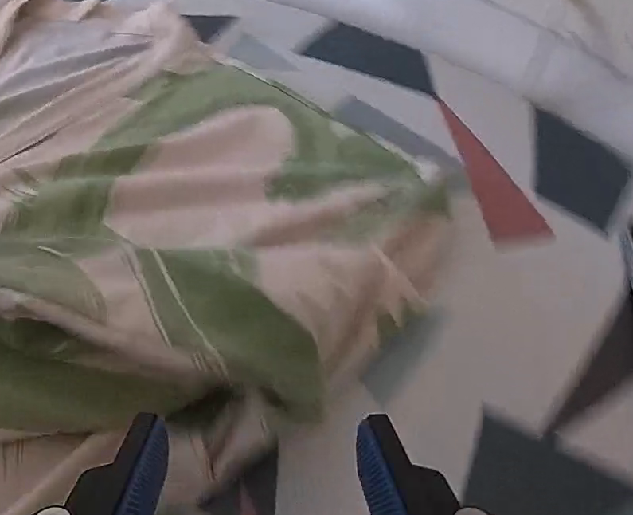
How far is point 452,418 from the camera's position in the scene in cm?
20.0

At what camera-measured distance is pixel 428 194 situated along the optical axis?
0.275 m

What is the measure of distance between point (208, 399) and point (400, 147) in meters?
0.195

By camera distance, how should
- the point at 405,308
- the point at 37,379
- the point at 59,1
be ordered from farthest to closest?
the point at 59,1 → the point at 405,308 → the point at 37,379

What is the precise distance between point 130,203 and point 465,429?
7.38 inches

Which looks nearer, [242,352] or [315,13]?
[242,352]

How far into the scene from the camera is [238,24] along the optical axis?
35.8cm

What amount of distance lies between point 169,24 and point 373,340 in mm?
269

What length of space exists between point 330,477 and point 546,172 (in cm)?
25.5

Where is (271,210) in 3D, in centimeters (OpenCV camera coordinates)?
(-2.1, -2.3, 23.8)

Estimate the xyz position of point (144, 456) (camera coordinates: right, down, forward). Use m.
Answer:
(-0.035, 0.041, 0.091)

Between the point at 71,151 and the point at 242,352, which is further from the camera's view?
the point at 71,151

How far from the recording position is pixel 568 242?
0.917ft

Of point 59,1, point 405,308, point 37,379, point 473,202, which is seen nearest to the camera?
point 37,379

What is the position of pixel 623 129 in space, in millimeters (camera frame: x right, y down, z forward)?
(265, -113, 353)

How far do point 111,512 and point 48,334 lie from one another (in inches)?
4.45

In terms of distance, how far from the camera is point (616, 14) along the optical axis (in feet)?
0.953

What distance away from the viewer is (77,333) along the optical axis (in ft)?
0.523

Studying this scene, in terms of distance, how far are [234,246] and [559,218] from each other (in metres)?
0.209

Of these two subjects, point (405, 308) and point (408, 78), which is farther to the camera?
point (408, 78)

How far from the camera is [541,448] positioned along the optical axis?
199 mm

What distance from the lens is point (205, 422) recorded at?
0.173 meters

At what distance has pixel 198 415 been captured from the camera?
0.572ft
